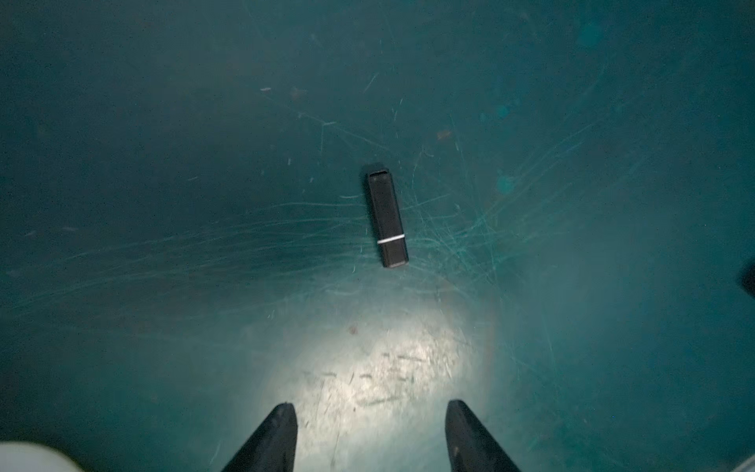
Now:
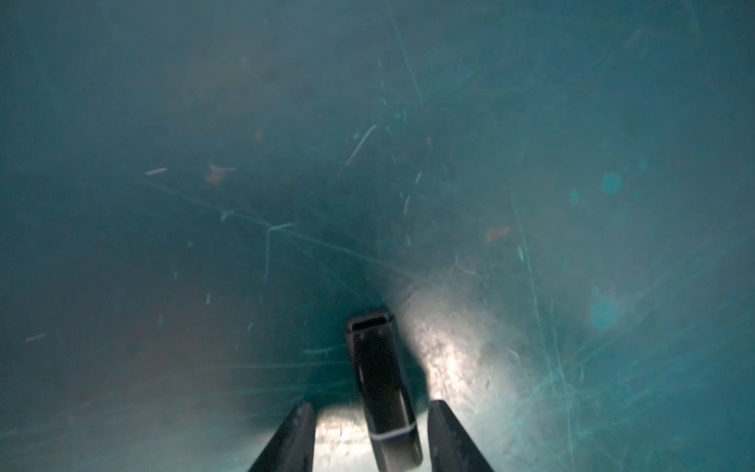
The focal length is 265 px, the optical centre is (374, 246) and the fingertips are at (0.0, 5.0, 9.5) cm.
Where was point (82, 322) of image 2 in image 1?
[219, 171]
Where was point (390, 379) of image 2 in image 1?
[390, 206]
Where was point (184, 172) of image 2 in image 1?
[279, 90]
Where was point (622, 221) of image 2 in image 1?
[509, 132]
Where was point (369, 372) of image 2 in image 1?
[378, 200]
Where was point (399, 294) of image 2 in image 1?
[393, 166]
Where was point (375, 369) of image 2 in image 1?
[381, 199]
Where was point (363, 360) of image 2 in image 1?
[375, 193]
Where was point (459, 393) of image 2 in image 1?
[426, 228]
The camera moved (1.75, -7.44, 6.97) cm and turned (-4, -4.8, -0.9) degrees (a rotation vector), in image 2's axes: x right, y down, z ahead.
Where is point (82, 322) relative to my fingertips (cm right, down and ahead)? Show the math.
Match in image 1: (219, 171)
Lens distortion: small
Without the rotation = (219, 171) rotated by (4, 4.8, 0.9) degrees = (246, 152)
Disparity in y = 152 - 322 = -170 px
Pixels from centre = 152 - 246 = -94 px
Depth = (focal length * move down - pixels from centre * move ahead) / disparity = (265 * (-7.44) - (-94) * 6.97) / (-170) = (-1971.6 - (-655.18)) / (-170) = -1316.42 / (-170) = 7.7 cm
Right of the camera = (x - centre x) * depth / focal length = (82 - 374) * 7.7 / 265 = -8.5 cm
Down from the camera = (y - centre y) * depth / focal length = (322 - 246) * 7.7 / 265 = 2.2 cm
Offset = (right, down, depth) - fingertips = (-8.5, 2.2, 7.7) - (0.0, 5.0, 9.5) = (-8.5, -2.8, -1.8) cm
Would the fingertips close on that exact spot? no
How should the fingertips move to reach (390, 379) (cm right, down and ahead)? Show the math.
Match in image 1: (390, 206)
Lens distortion: small
Without the rotation = (390, 206) rotated by (4, 4.8, 0.9) degrees = (414, 187)
Disparity in y = 187 - 379 = -192 px
Pixels from centre = 187 - 246 = -59 px
Depth = (focal length * move down - pixels from centre * move ahead) / disparity = (265 * (-7.44) - (-59) * 6.97) / (-192) = (-1971.6 - (-411.23)) / (-192) = -1560.37 / (-192) = 8.1 cm
Right of the camera: about 0.5 cm
Down from the camera: about 3.8 cm
Offset = (right, down, depth) - fingertips = (0.5, 3.8, 8.1) - (0.0, 5.0, 9.5) = (0.5, -1.2, -1.4) cm
Would the fingertips close on that exact spot? maybe
